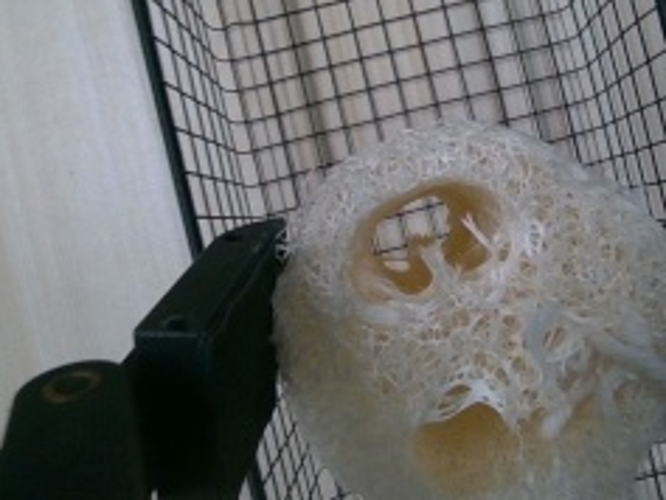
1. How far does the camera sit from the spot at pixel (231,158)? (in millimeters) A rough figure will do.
About 255 millimetres.
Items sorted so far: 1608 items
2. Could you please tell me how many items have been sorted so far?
So far, 1608 items have been sorted.
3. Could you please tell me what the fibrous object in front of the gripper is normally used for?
Scrubbing and washing
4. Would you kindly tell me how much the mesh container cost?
Can't tell from the photo
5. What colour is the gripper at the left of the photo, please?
The gripper is black.
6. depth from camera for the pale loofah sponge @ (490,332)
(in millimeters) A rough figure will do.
It's 77 millimetres away.
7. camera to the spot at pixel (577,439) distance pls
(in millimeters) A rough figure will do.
77 millimetres from the camera.
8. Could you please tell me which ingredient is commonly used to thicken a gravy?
Flour or cornstarch
